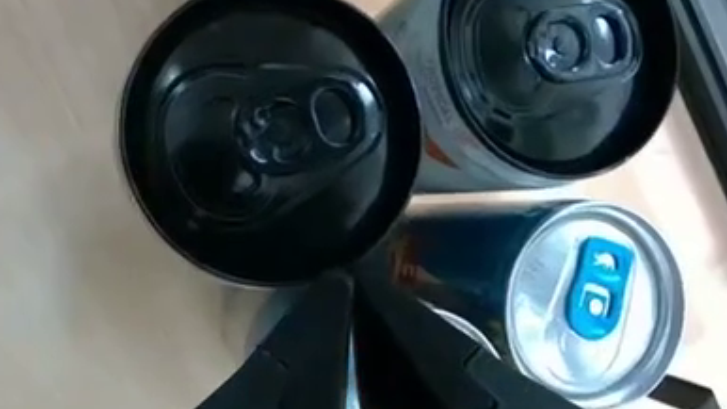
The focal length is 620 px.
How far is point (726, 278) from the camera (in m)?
0.369
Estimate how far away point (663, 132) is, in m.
0.362
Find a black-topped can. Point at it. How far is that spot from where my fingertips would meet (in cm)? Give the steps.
Where the fingertips would meet: at (361, 301), depth ≈ 10.9 cm
Black-topped can: at (270, 132), depth ≈ 11.0 cm
Forward = object depth − fingertip depth = 11.0 − 10.9 = 0.1 cm
Right of the fingertips ≈ -1.6 cm
Down from the fingertips ≈ -3.0 cm
Distance = √(forward² + right² + down²) = √(0.1² + (-1.6)² + (-3.0)²) = 3.4 cm
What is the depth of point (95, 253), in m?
0.248
